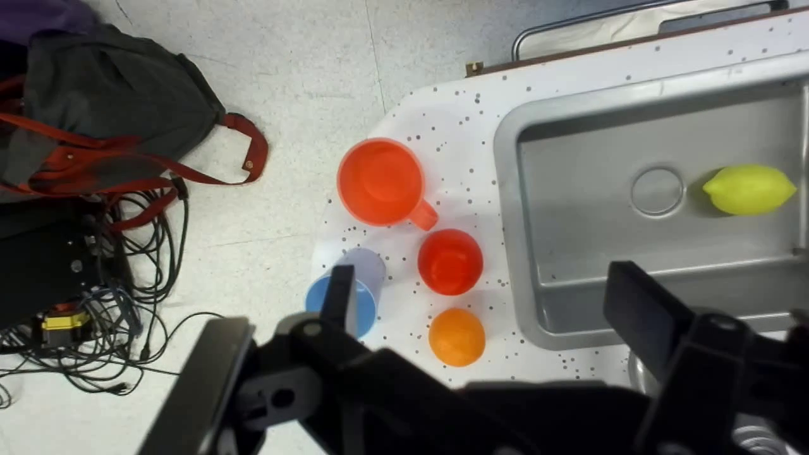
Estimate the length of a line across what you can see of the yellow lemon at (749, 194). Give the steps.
Real span ≈ 3.6 cm
Edge pixels: (749, 164), (749, 215)
Span in the image = 215 - 164 = 51 px
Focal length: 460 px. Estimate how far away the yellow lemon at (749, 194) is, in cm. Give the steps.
Distance = focal length × real span / span in the image = 460 × 3.6 / 51 = 32.5 cm
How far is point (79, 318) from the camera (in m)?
1.052
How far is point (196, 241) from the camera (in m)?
1.011
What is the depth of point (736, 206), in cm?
32.8
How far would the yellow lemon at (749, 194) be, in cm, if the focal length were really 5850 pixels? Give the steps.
Distance = focal length × real span / span in the image = 5850 × 3.6 / 51 = 412.9 cm
